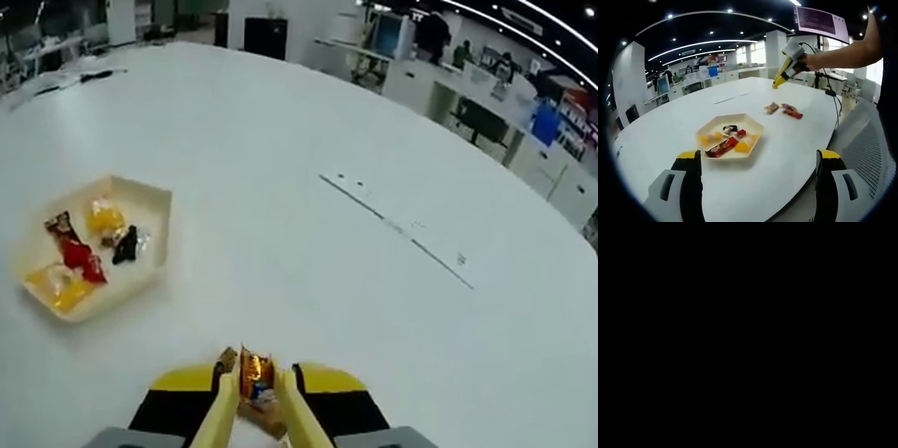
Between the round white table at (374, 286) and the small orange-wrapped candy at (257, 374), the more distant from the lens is the round white table.
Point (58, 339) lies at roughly 191 millimeters from the camera.
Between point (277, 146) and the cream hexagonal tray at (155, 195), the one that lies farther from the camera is point (277, 146).
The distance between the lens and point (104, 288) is 242 millimeters.
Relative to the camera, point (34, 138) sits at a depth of 457 millimeters.
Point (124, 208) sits 327 millimeters from the camera.
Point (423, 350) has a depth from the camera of 263 millimeters.
